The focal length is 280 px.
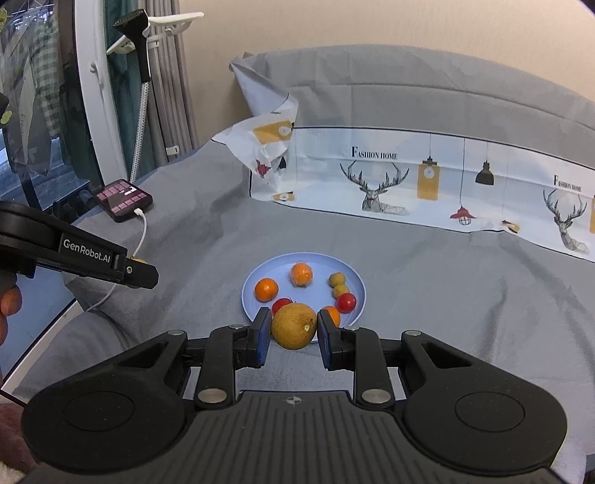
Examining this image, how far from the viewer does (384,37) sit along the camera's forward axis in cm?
63.9

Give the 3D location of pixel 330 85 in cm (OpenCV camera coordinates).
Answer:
(9.5, -45.1, 66.4)

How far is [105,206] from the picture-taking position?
1.306ft

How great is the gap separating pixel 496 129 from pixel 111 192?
90.7 centimetres

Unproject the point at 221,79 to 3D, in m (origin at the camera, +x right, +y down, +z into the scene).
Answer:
(-0.292, -0.673, 0.920)

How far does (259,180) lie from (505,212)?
682 mm

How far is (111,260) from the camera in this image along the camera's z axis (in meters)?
0.118

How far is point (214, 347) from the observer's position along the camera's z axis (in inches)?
3.18

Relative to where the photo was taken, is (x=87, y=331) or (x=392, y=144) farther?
(x=392, y=144)

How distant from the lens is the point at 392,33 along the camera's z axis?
62.2 cm

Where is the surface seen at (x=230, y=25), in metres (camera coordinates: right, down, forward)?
(-0.248, -0.848, 0.773)

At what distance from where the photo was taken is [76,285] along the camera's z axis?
0.309 metres

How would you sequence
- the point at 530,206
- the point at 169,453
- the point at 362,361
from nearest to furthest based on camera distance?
the point at 169,453, the point at 362,361, the point at 530,206

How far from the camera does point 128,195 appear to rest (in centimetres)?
42.1

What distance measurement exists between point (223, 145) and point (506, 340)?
717 millimetres

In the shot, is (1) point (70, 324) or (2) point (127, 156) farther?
(2) point (127, 156)

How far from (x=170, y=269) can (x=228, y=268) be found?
11.4 centimetres

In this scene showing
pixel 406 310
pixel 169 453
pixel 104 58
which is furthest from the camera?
pixel 104 58

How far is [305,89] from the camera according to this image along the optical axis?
68.6 cm

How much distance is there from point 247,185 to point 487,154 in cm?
63.9

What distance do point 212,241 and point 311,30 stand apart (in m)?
0.754

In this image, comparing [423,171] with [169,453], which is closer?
[169,453]

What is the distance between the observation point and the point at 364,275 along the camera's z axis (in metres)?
0.491
